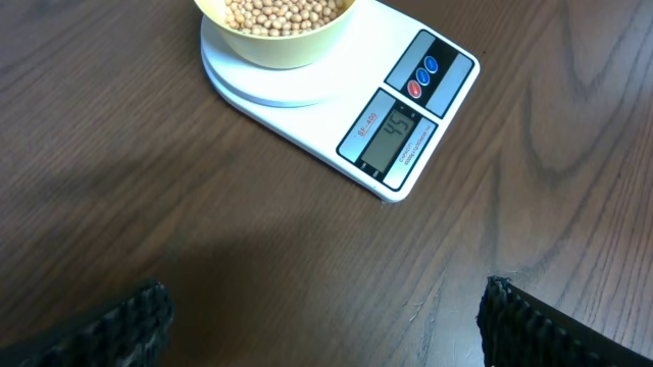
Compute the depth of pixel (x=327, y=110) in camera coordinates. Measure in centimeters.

25.2

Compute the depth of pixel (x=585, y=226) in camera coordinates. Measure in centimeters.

24.7

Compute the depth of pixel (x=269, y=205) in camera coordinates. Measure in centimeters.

24.8

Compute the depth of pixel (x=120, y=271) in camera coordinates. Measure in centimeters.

23.0

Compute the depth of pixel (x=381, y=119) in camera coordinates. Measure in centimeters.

25.3

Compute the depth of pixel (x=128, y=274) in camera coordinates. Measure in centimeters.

22.9

